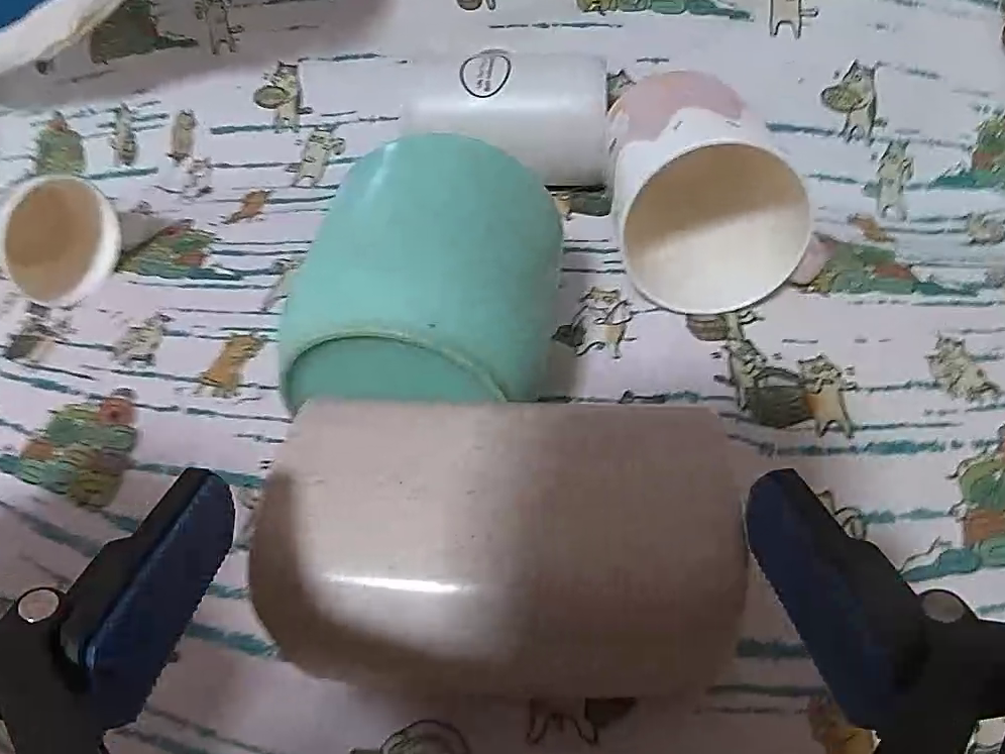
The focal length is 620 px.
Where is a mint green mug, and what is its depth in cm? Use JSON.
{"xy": [422, 280], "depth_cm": 16.7}
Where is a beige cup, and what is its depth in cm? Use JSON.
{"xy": [503, 542], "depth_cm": 11.4}
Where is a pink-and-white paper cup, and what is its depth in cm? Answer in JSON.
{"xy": [709, 209], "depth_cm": 27.1}
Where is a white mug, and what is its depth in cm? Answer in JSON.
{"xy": [503, 108], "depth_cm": 31.1}
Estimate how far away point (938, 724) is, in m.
0.04
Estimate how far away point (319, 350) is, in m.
0.16
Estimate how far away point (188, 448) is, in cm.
22.5
